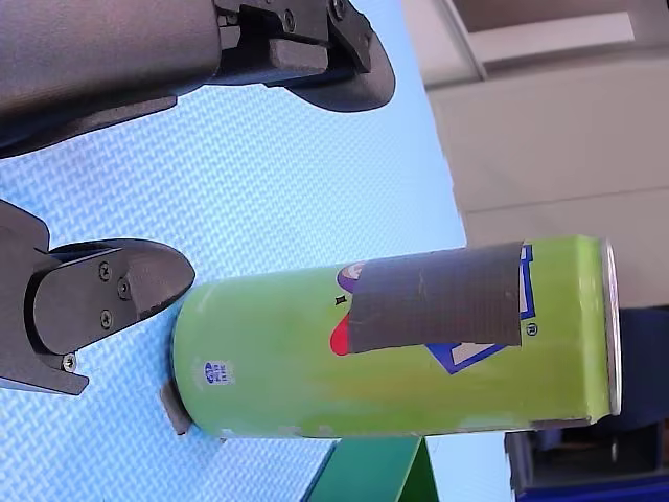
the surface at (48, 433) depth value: 17.8 centimeters
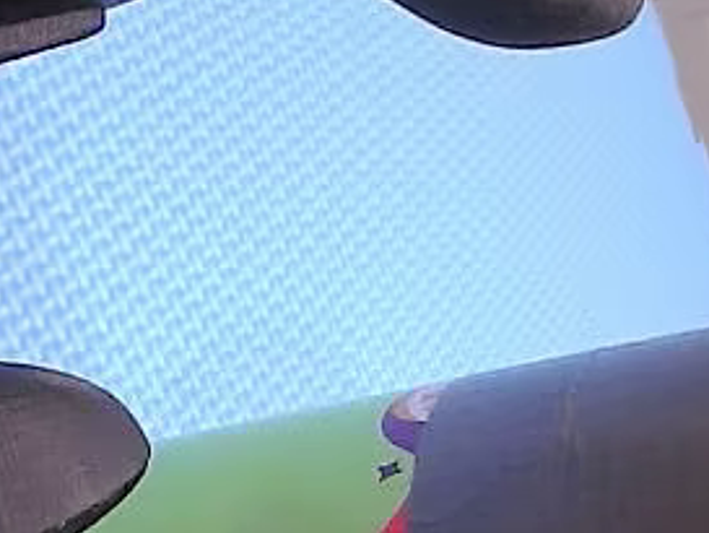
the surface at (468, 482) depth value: 21.2 centimeters
